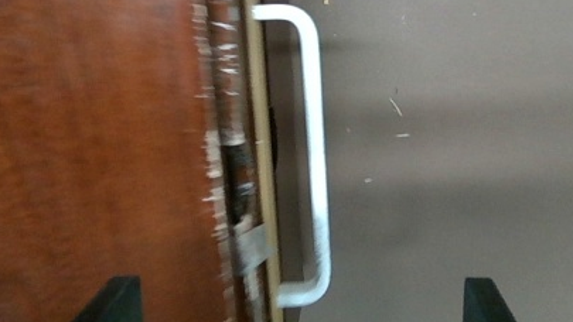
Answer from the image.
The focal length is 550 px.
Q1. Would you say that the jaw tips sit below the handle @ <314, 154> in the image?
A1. Yes.

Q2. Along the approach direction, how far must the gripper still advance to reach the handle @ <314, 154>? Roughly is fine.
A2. Estimated 129 mm.

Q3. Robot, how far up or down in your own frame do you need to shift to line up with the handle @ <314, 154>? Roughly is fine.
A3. Target offset 13 mm up.

